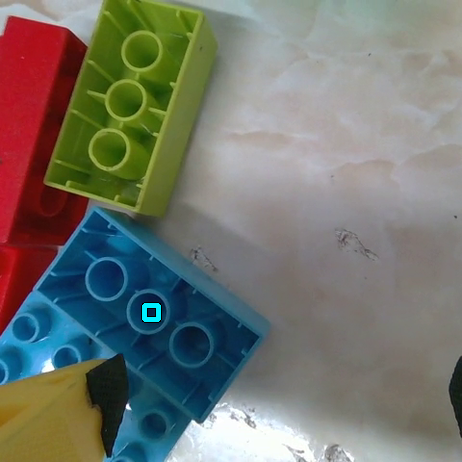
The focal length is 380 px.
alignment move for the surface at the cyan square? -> Left by 42 millimeters / up by 0 millimeters
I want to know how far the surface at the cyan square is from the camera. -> About 116 millimeters
